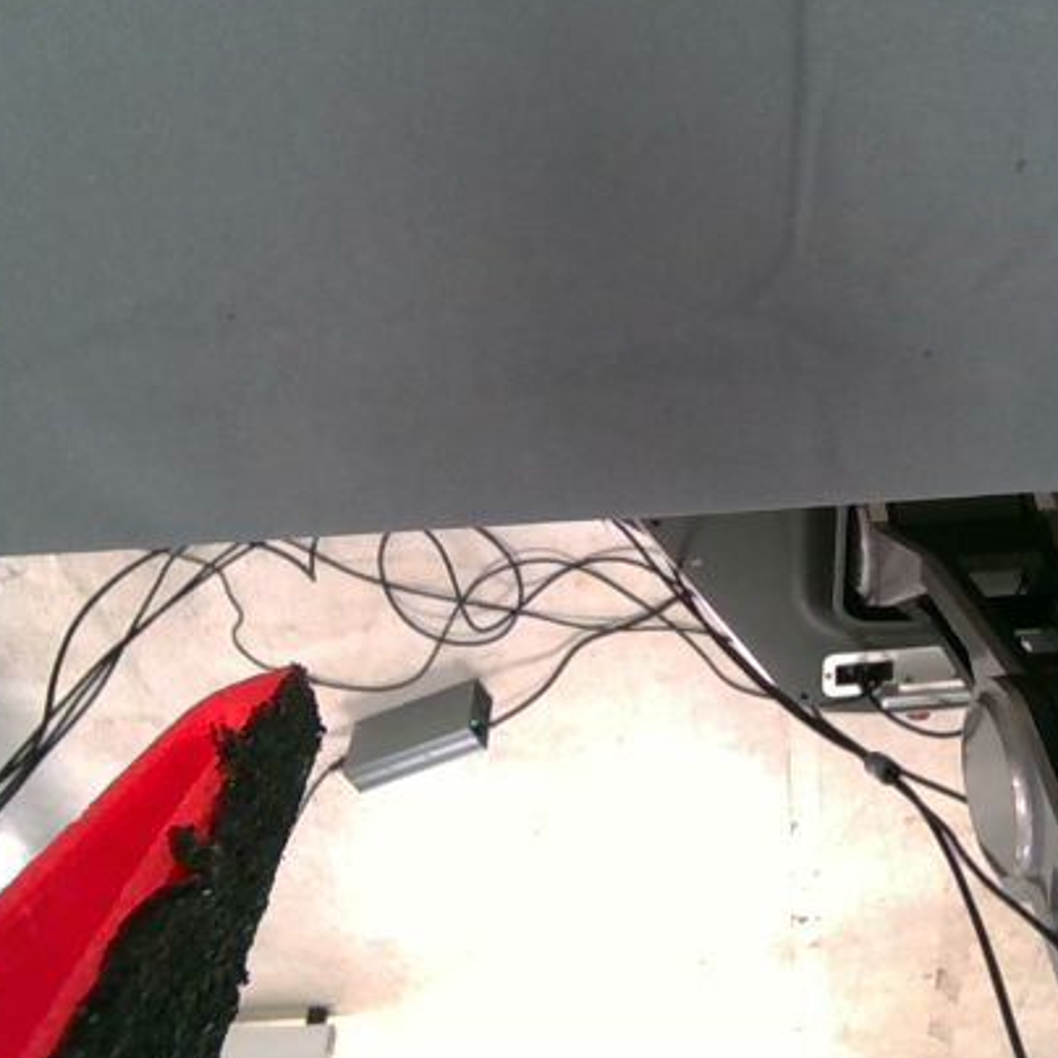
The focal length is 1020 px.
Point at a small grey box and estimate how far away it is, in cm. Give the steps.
Position in the image: (433, 729)
Edges: (346, 760), (491, 708)
Size in pixels = sqrt((491 - 346)^2 + (760 - 708)^2) = 154 px
Physical size: about 21.8 cm
Depth = focal length * physical size / size in pixels = 1020 * 21.8 / 154 = 144.4 cm
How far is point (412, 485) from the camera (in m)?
0.25
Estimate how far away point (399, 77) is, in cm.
20.0
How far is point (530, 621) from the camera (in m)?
1.38
